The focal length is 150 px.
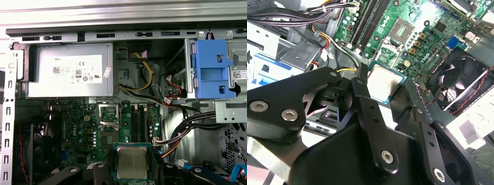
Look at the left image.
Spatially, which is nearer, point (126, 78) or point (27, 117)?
point (27, 117)

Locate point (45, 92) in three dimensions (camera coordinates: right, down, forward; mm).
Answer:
(-116, -3, 227)

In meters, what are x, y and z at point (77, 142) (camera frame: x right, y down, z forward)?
(-0.109, 0.113, 0.361)

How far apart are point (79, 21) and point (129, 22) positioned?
7.1 cm

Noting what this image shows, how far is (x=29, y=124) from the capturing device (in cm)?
23.2

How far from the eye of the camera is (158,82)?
14.55 inches

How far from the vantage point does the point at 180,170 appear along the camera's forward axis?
0.355 feet

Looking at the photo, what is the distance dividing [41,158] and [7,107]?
99 mm

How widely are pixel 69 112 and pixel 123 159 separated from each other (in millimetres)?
256

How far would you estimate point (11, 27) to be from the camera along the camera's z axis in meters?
0.219

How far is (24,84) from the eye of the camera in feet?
0.745

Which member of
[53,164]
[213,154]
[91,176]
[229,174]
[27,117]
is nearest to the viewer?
[91,176]

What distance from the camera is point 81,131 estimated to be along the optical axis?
1.186 ft

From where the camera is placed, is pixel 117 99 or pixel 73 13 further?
pixel 117 99

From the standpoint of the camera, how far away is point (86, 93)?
22.5 cm

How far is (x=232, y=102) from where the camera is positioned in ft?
0.687

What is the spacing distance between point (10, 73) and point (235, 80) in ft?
1.049

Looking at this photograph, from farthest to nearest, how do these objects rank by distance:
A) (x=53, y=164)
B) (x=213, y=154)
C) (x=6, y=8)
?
1. (x=213, y=154)
2. (x=53, y=164)
3. (x=6, y=8)

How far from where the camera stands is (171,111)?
1.204 ft

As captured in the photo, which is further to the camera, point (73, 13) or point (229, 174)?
point (229, 174)

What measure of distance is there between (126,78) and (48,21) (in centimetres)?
20.8

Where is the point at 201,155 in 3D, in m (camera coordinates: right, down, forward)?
(0.185, 0.146, 0.362)

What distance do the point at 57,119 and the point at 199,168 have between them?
0.273 meters
